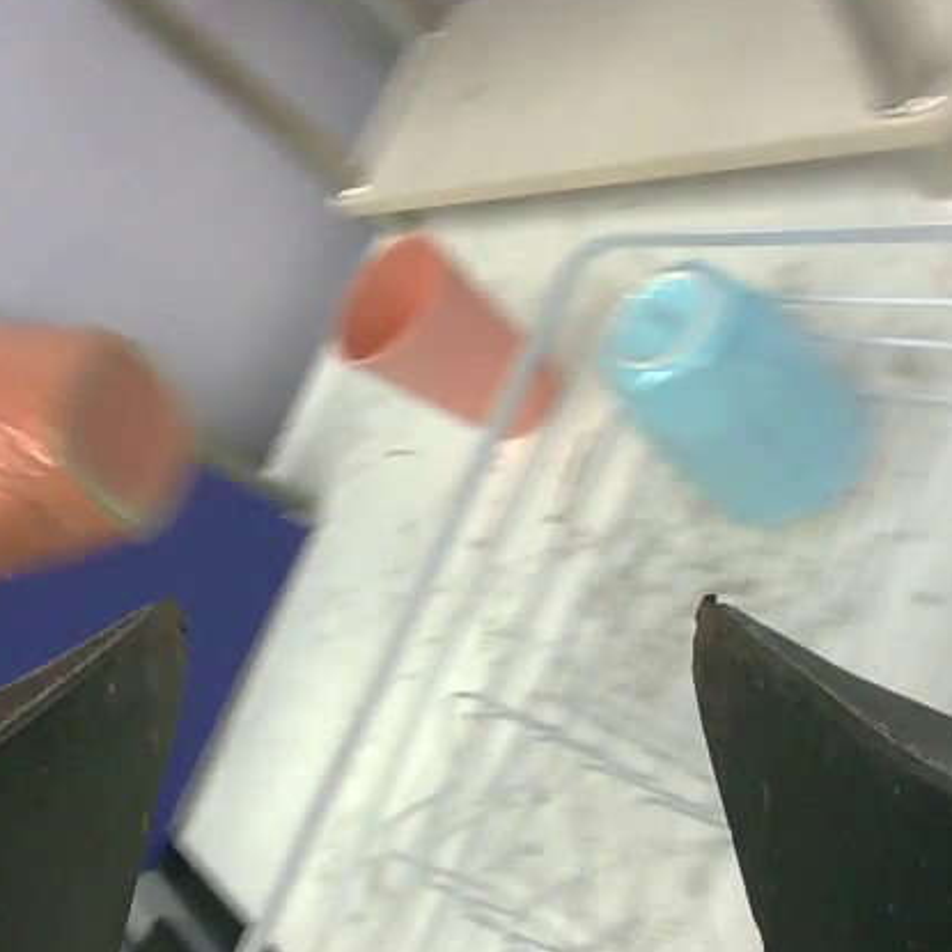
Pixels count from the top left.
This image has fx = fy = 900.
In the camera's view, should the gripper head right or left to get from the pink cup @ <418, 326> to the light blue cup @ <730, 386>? right
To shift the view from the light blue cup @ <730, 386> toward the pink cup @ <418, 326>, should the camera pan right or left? left
